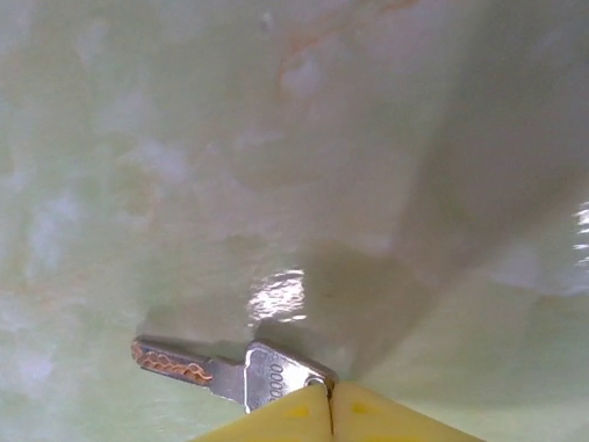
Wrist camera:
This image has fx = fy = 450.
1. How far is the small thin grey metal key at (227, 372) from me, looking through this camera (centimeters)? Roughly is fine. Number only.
11
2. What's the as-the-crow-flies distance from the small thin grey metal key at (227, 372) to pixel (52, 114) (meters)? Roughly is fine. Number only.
0.07
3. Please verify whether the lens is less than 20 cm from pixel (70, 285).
Yes.
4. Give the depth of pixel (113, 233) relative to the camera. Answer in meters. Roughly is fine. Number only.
0.10
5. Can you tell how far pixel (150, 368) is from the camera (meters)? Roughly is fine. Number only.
0.11
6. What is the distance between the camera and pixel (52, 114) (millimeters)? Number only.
93
